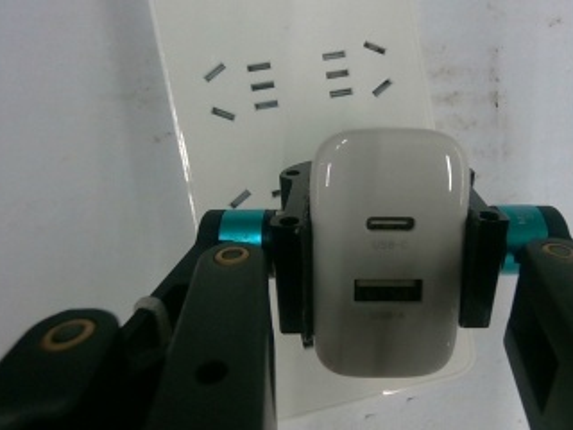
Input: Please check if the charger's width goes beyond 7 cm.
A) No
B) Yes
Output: A
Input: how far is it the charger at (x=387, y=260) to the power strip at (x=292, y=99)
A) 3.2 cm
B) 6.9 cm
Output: B
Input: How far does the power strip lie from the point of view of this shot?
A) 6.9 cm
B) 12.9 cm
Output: B
